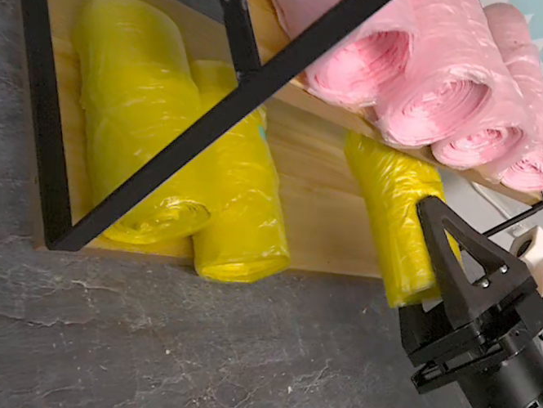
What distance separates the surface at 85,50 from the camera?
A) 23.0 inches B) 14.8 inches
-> B
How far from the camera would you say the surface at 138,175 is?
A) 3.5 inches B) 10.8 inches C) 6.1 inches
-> B
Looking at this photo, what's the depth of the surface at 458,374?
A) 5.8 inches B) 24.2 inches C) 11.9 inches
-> C
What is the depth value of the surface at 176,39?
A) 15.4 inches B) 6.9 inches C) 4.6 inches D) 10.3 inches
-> A
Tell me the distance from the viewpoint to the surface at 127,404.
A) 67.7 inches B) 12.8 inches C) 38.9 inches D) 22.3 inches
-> B
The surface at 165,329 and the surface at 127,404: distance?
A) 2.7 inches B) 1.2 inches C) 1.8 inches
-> C
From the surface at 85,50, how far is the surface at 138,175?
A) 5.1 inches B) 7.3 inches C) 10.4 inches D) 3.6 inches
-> A
